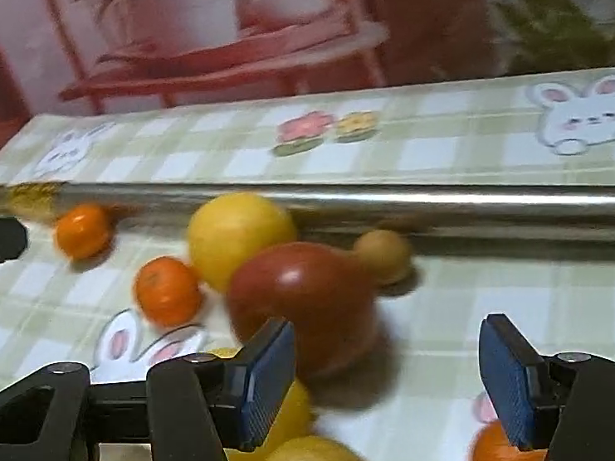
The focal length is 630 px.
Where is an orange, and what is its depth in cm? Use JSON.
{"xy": [168, 294], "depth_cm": 30.4}
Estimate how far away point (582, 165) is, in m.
0.334
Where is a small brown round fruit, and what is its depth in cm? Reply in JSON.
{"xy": [384, 254], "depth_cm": 29.2}
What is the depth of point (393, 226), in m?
0.310
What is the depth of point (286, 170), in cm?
40.7
